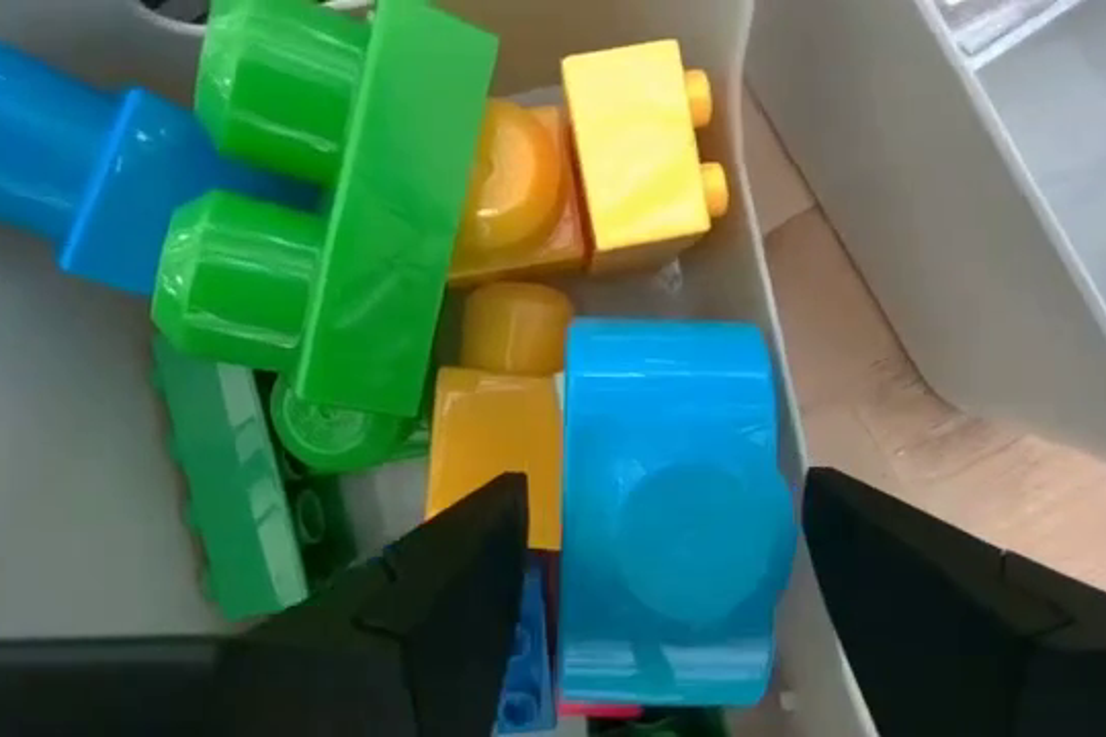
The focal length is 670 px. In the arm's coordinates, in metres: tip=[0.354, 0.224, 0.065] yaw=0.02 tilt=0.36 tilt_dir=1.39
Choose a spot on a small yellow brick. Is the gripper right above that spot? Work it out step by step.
Small yellow brick: at (633, 142)
Where the gripper would land: (662, 491)
Offset right in the picture ≈ -0.005 m
Offset up in the picture ≈ 0.056 m
Picture right, in the arm's axes = (cos(yaw), sin(yaw)) = (cos(0.02), sin(0.02)) = (1.000, 0.020)
Picture up, in the arm's axes = (-sin(yaw), cos(yaw)) = (-0.020, 1.000)
Move = offset right × picture right + offset up × picture up = -0.005 × (1.000, 0.020) + 0.056 × (-0.020, 1.000) = (-0.006, 0.056) m
New position = tip + move = (0.354, 0.224) + (-0.006, 0.056) = (0.348, 0.280) m
Length of the move = √((-0.006)² + 0.056²) = 0.056 m
Lined up (within 0.02 m)? 0.056 ≥ 0.02, so no
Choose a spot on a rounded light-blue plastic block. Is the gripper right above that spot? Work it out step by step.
Rounded light-blue plastic block: at (670, 461)
Where the gripper would land: (662, 491)
Offset right in the picture ≈ -0.001 m
Offset up in the picture ≈ 0.006 m
Picture right, in the arm's axes = (cos(yaw), sin(yaw)) = (cos(0.02), sin(0.02)) = (1.000, 0.020)
Picture up, in the arm's axes = (-sin(yaw), cos(yaw)) = (-0.020, 1.000)
Move = offset right × picture right + offset up × picture up = -0.001 × (1.000, 0.020) + 0.006 × (-0.020, 1.000) = (-0.001, 0.006) m
New position = tip + move = (0.354, 0.224) + (-0.001, 0.006) = (0.353, 0.230) m
Length of the move = √((-0.001)² + 0.006²) = 0.006 m
Lined up (within 0.02 m)? 0.006 < 0.02, so yes
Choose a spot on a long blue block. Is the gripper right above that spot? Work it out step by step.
Long blue block: at (44, 152)
Where the gripper would land: (662, 491)
Offset right in the picture ≈ -0.096 m
Offset up in the picture ≈ 0.053 m
Picture right, in the arm's axes = (cos(yaw), sin(yaw)) = (cos(0.02), sin(0.02)) = (1.000, 0.020)
Picture up, in the arm's axes = (-sin(yaw), cos(yaw)) = (-0.020, 1.000)
Move = offset right × picture right + offset up × picture up = -0.096 × (1.000, 0.020) + 0.053 × (-0.020, 1.000) = (-0.097, 0.051) m
New position = tip + move = (0.354, 0.224) + (-0.097, 0.051) = (0.257, 0.275) m
Length of the move = √((-0.097)² + 0.051²) = 0.110 m
Lined up (within 0.02 m)? 0.110 ≥ 0.02, so no
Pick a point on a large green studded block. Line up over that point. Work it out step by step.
Large green studded block: at (351, 205)
Where the gripper would land: (662, 491)
Offset right in the picture ≈ -0.047 m
Offset up in the picture ≈ 0.044 m
Picture right, in the arm's axes = (cos(yaw), sin(yaw)) = (cos(0.02), sin(0.02)) = (1.000, 0.020)
Picture up, in the arm's axes = (-sin(yaw), cos(yaw)) = (-0.020, 1.000)
Move = offset right × picture right + offset up × picture up = -0.047 × (1.000, 0.020) + 0.044 × (-0.020, 1.000) = (-0.048, 0.043) m
New position = tip + move = (0.354, 0.224) + (-0.048, 0.043) = (0.306, 0.267) m
Length of the move = √((-0.048)² + 0.043²) = 0.064 m
Already lined up (within 0.02 m)? 0.064 ≥ 0.02, so no
